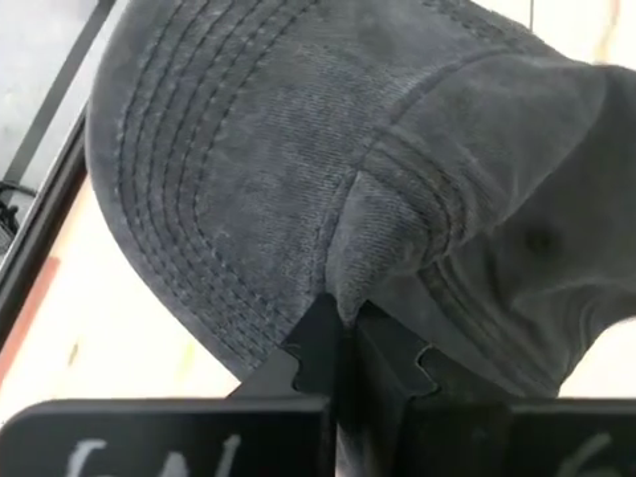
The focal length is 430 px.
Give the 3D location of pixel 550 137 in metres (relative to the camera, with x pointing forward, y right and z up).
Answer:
(0.104, 0.056, 0.024)

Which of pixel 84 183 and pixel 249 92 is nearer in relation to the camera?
pixel 249 92

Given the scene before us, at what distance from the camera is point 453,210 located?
9.9 centimetres

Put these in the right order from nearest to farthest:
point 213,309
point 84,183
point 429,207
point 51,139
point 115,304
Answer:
point 429,207 → point 213,309 → point 115,304 → point 84,183 → point 51,139

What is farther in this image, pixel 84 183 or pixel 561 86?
pixel 84 183

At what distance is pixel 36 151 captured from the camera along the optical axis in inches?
58.36

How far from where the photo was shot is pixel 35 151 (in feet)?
4.87

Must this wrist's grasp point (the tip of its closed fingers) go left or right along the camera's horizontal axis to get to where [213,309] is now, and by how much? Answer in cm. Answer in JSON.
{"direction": "left", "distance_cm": 3.8}

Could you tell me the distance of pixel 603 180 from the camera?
0.399 ft

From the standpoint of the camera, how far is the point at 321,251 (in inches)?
4.21

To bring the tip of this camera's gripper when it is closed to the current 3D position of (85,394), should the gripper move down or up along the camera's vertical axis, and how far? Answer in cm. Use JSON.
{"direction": "down", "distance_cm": 10.4}

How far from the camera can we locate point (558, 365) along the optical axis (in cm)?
13.5

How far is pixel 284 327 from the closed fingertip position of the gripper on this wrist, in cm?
1.9

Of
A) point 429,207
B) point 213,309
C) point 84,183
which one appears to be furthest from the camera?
point 84,183

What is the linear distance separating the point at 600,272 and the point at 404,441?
99 millimetres

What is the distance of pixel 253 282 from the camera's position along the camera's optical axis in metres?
0.12

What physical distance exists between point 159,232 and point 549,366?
0.13 metres

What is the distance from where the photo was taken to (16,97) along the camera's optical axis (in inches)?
61.62

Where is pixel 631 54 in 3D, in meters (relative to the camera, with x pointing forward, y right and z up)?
(0.347, 0.249, 0.146)

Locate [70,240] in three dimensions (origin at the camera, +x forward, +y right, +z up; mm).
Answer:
(371, -219, -2)

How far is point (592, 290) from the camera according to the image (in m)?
0.14

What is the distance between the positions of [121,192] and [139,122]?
0.02 m

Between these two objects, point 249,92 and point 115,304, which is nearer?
point 249,92

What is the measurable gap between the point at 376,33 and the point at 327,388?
87 millimetres

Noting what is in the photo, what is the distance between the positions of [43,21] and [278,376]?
2.12 m

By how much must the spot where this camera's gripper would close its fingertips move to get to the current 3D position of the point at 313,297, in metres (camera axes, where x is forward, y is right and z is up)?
(0.001, -0.008, 0.005)

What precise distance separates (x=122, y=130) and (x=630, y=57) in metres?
0.40
